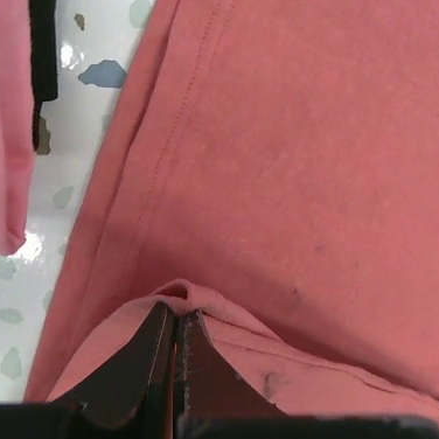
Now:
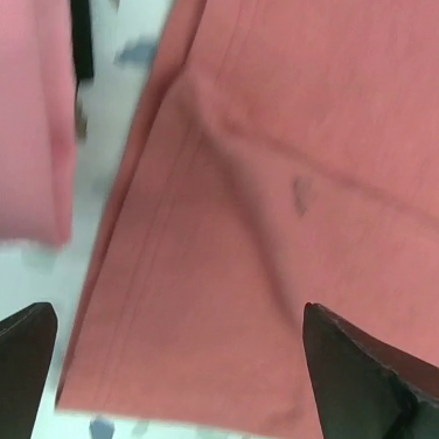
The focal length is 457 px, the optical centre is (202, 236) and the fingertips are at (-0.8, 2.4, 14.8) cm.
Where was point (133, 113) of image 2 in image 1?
[100, 141]
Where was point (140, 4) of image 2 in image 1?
[107, 28]
